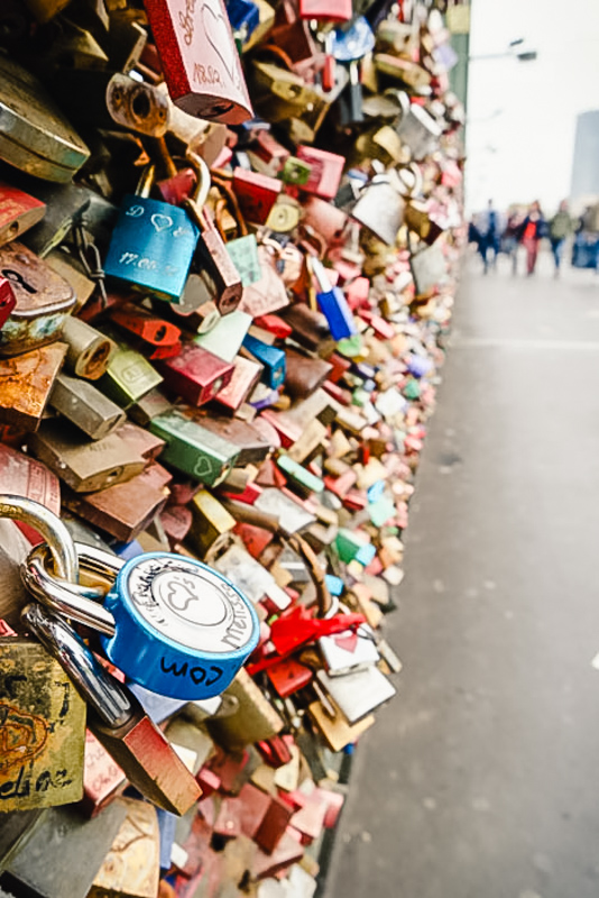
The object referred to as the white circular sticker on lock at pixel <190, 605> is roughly 4 centimetres long.
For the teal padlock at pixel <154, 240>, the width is 4 centimetres.
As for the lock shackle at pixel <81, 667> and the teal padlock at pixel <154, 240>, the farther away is the teal padlock.
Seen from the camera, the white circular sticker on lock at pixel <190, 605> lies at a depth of 27 centimetres.
